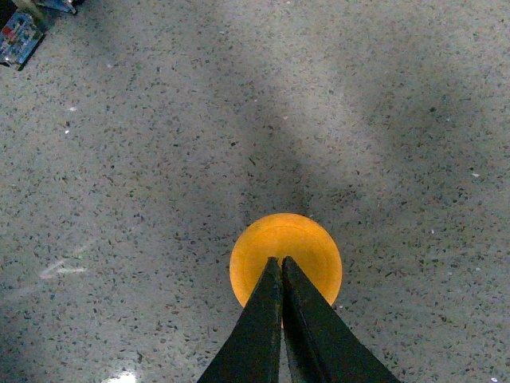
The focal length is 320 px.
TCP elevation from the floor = 8 cm.
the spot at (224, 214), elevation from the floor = 0 cm.
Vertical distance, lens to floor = 18 cm.
